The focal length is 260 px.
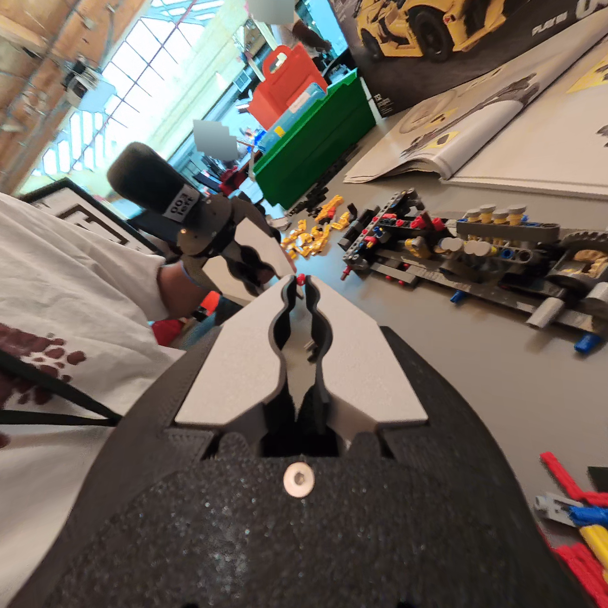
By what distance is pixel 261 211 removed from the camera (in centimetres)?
73.0

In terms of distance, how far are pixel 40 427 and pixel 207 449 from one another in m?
0.258

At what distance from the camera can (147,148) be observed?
199 mm

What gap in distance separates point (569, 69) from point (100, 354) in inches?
21.02

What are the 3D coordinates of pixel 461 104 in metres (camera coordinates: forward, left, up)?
(0.331, -0.204, 0.260)

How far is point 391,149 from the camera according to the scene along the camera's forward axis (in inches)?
15.80

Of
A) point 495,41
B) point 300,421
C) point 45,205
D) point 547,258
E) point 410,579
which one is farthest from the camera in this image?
point 45,205

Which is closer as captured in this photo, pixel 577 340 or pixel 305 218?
pixel 577 340

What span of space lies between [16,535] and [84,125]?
6.618m

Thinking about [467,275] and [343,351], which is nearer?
[343,351]

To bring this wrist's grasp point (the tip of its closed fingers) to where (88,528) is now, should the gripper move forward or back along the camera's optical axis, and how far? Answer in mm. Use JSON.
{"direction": "back", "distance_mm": 106}

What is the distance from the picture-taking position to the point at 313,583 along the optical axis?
1.50 inches

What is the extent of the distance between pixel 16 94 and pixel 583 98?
5.964 metres

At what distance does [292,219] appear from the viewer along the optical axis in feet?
1.743

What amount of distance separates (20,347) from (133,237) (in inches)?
26.86

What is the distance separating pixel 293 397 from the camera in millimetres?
220

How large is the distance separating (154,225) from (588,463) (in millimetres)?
1545

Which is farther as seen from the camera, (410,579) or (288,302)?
(288,302)

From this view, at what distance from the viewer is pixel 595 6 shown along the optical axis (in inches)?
9.41

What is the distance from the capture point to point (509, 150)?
221 millimetres

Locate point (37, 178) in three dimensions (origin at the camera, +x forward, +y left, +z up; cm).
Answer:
(445.6, 465.5, 218.8)

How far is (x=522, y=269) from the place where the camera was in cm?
14.0

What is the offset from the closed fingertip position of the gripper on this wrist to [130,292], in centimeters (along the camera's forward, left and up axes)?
(23.6, 26.4, 0.2)

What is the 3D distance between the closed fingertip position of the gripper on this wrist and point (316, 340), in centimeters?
5.1

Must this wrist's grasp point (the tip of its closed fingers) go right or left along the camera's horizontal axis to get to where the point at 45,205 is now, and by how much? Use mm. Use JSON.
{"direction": "left", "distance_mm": 658}

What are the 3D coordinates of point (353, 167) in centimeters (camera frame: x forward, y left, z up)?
(47.1, -9.1, 25.2)

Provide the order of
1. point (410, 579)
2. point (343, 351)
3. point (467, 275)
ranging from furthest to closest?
point (467, 275), point (343, 351), point (410, 579)
